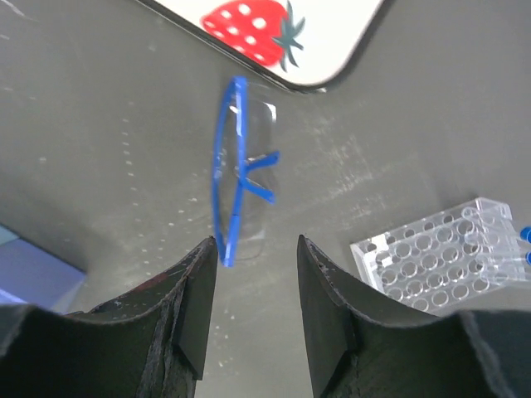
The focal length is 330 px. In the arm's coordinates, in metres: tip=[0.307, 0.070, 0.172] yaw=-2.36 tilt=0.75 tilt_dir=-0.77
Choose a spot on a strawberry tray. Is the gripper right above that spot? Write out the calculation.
Strawberry tray: pixel (348, 34)
Spot straight below the gripper: (262, 202)
Gap right in the image ≈ 0.072 m
Gap up in the image ≈ 0.145 m
Image right, in the arm's axes = (cos(yaw), sin(yaw)) = (cos(-2.36), sin(-2.36)) = (-0.710, -0.704)
Image up, in the arm's axes = (-sin(yaw), cos(yaw)) = (0.704, -0.710)
Move = gap right × image right + gap up × image up = 0.072 × (-0.710, -0.704) + 0.145 × (0.704, -0.710) = (0.051, -0.154) m
Target = tip + move = (0.307, 0.070) + (0.051, -0.154) = (0.358, -0.084) m
Length of the move = √(0.051² + (-0.154)²) = 0.162 m
Lined up (within 0.02 m)? 0.162 ≥ 0.02, so no
